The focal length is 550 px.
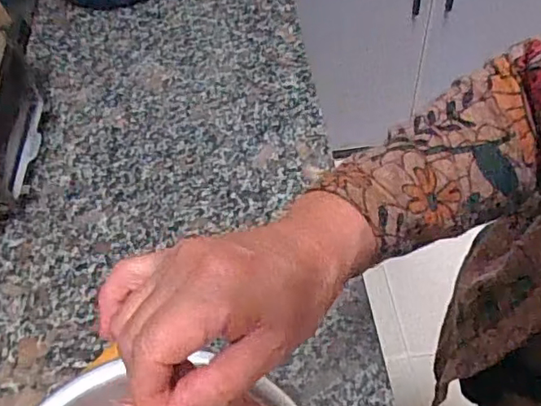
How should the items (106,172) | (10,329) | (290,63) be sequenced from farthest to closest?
(290,63), (106,172), (10,329)

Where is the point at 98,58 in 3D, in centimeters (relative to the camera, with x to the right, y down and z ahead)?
(-29.4, -24.8, 91.6)

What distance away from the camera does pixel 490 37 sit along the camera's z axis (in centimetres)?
145.2

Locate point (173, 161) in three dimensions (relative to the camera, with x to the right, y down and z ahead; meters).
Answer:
(-0.135, -0.059, 0.753)

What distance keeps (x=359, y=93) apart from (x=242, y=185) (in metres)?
0.866

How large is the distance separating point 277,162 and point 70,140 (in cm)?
30.6

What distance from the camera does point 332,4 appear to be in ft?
4.190

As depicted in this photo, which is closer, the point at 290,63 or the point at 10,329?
the point at 10,329

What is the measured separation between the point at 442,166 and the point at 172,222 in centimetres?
43.2

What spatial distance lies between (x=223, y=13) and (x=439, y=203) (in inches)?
30.46

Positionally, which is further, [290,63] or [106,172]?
[290,63]

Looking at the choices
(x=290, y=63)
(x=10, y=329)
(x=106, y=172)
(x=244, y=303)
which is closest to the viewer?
(x=244, y=303)

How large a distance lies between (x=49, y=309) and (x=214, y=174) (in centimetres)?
26.3

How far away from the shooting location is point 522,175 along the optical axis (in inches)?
13.38

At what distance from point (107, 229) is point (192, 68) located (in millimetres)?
334

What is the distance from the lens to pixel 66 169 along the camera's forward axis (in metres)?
0.748

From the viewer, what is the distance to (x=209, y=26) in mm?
958

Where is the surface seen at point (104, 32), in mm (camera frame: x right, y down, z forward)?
(-296, -304, 959)

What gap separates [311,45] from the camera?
4.409 feet

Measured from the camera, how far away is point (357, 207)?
28.0 cm

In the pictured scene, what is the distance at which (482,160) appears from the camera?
1.063 ft

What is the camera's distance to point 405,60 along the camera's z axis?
4.729 feet
